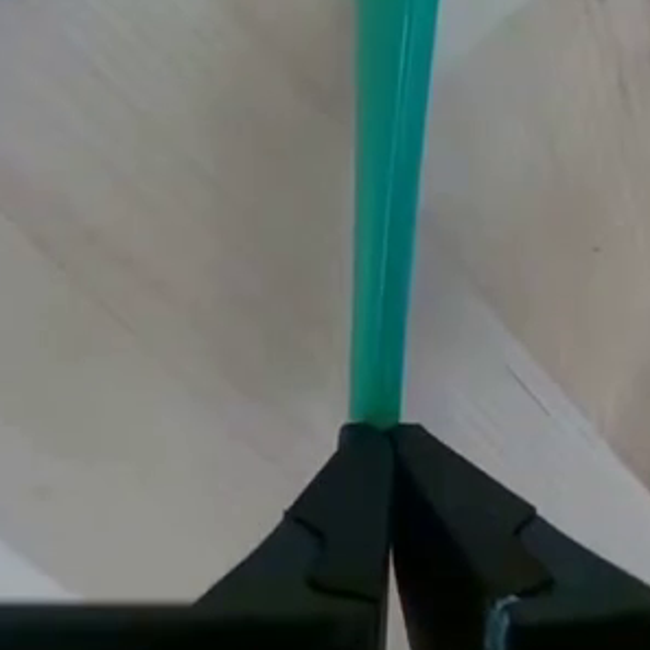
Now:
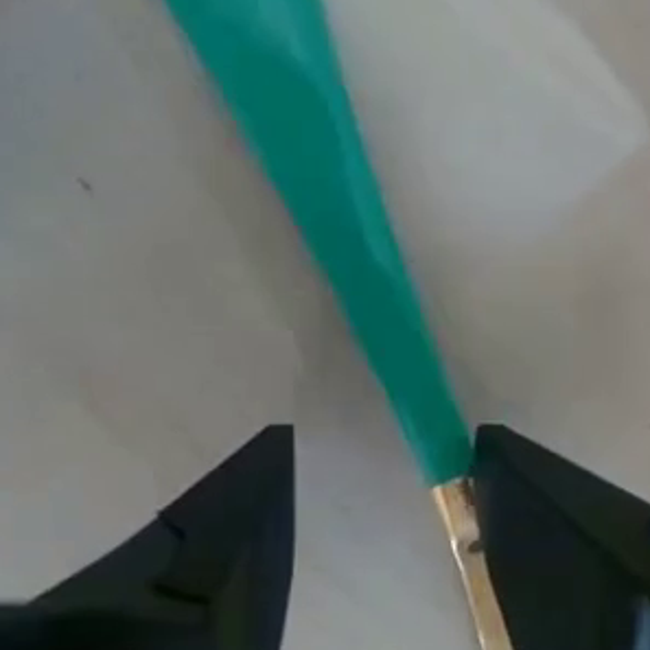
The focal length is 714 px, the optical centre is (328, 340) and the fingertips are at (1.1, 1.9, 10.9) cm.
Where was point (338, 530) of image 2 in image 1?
[261, 353]
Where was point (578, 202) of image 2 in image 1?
[519, 9]
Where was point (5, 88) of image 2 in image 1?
out of view
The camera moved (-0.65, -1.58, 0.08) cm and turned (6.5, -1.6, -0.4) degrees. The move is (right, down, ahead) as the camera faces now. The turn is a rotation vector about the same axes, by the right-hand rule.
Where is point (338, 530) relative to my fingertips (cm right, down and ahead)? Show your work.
Same point in image 1: (261, 353)
Lens distortion: small
With the camera's turn undone = (261, 353) rotated by (-6.5, 1.6, 0.4) degrees = (280, 434)
Shift in y = 434 - 530 = -96 px
Pixels from centre = 434 - 340 = 94 px
Depth = (focal length × move down - pixels from centre × move ahead) / shift = (714 × (-1.58) - 94 × 0.08) / (-96) = (-1128.12 - 7.52) / (-96) = -1135.64 / (-96) = 11.8 cm
Right of the camera = (x - centre x) × depth / focal length = (338 - 328) × 11.8 / 714 = 0.2 cm
Down from the camera = (y - centre y) × depth / focal length = (530 - 340) × 11.8 / 714 = 3.1 cm
From the fingertips = (right, down, depth) - fingertips = (0.2, 3.1, 11.8) - (1.1, 1.9, 10.9) = (-0.9, 1.2, 0.9) cm
Would the fingertips close on that exact spot? maybe
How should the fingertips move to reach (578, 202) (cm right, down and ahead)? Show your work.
Same point in image 1: (519, 9)
Lens distortion: small
With the camera's turn undone = (519, 9) rotated by (-6.5, 1.6, 0.4) degrees = (534, 102)
Shift in y = 102 - 202 = -100 px
Pixels from centre = 102 - 340 = -238 px
Depth = (focal length × move down - pixels from centre × move ahead) / shift = (714 × (-1.58) - (-238) × 0.08) / (-100) = (-1128.12 - (-19.04)) / (-100) = -1109.08 / (-100) = 11.1 cm
Right of the camera = (x - centre x) × depth / focal length = (578 - 328) × 11.1 / 714 = 3.9 cm
Down from the camera = (y - centre y) × depth / focal length = (202 - 340) × 11.1 / 714 = -2.1 cm
From the fingertips = (right, down, depth) - fingertips = (3.9, -2.1, 11.1) - (1.1, 1.9, 10.9) = (2.8, -4.0, 0.2) cm
Would the fingertips close on that exact spot? no
